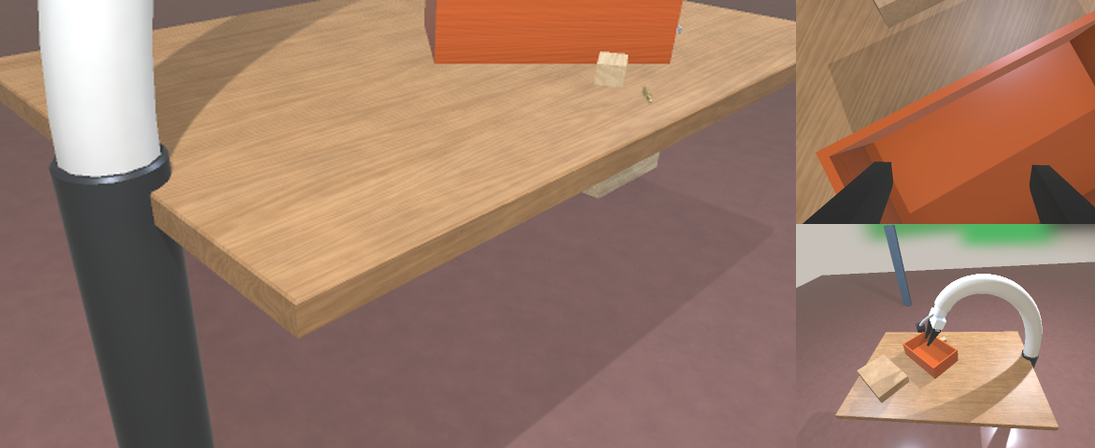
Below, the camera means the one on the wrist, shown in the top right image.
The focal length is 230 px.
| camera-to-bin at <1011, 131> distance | 26.6 cm |
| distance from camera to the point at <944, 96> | 18.4 cm |
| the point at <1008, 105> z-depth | 26.8 cm |
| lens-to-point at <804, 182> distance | 26.0 cm |
